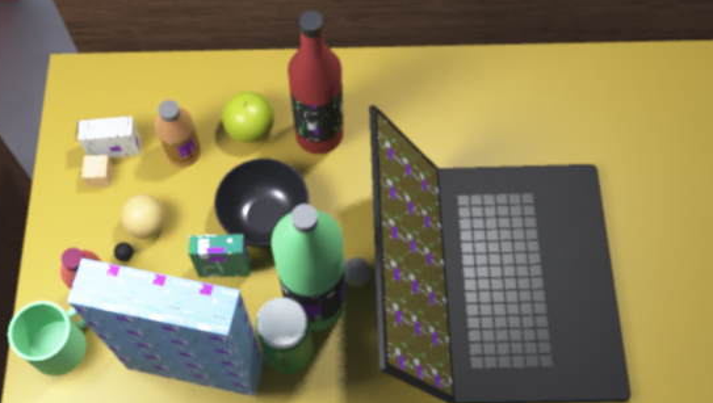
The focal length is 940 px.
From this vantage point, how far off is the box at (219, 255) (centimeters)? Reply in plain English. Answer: About 130 cm.
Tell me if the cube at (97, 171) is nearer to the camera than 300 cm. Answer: Yes.
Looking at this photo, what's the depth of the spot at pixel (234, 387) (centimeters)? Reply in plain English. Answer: The spot at pixel (234, 387) sits about 128 cm away.
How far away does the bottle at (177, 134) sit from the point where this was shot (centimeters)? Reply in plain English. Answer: 137 cm.
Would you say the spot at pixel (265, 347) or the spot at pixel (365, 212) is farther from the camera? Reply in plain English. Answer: The spot at pixel (365, 212) sits farther back.
